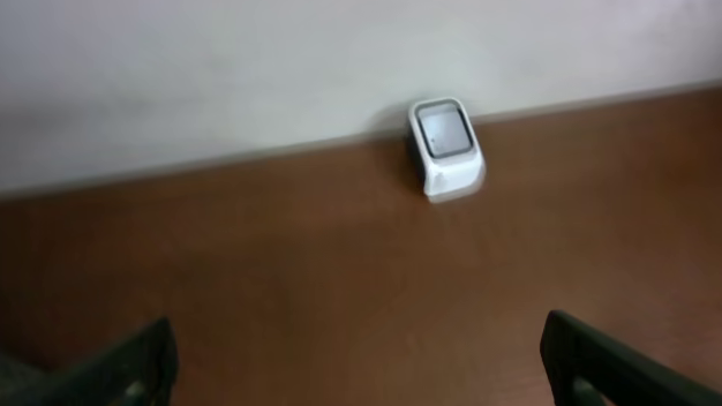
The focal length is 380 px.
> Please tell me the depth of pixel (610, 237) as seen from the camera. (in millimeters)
565 mm
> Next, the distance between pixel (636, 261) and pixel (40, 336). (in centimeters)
80 cm
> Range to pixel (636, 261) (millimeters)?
546 mm
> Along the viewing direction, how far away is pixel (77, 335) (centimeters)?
45 cm
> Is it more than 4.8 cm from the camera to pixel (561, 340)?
yes
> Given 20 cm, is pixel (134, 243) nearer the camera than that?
no
